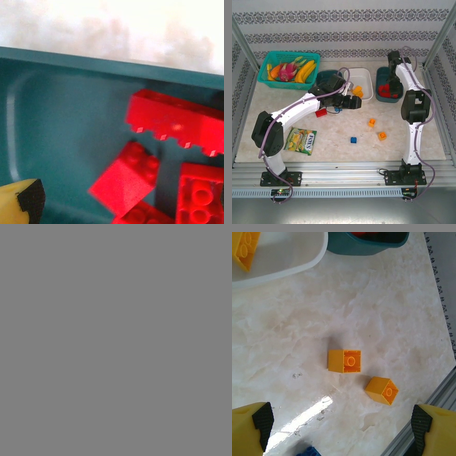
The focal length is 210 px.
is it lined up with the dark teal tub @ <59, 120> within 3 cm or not no
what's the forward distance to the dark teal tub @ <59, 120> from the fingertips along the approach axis around 9.1 cm
